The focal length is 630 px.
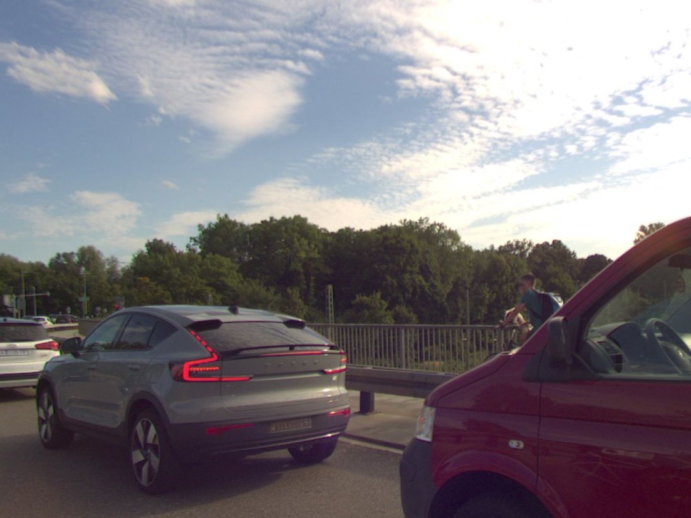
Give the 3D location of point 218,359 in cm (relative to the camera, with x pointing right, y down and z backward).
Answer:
(-98, 78, -500)

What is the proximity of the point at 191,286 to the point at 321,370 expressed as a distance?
79.4 m

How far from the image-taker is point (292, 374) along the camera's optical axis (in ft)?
17.6

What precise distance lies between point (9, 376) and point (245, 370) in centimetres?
826

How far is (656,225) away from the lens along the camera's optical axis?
7.93 feet

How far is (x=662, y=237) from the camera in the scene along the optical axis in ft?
7.81

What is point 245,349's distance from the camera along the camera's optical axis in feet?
17.2

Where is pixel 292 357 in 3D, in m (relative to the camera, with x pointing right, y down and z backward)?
(-0.44, 0.82, -5.32)

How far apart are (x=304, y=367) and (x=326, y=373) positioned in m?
0.35

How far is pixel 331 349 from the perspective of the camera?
5.67 meters

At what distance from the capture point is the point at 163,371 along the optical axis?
5.26 meters

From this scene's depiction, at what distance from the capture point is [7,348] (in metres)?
11.6

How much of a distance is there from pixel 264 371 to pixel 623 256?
3.36 metres

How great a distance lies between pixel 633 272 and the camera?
7.66 ft

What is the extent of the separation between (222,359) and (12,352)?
27.0 ft

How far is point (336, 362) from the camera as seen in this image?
5707mm

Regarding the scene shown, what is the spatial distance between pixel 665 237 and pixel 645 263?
13 cm

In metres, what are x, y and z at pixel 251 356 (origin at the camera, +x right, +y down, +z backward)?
(-0.74, 0.77, -5.10)
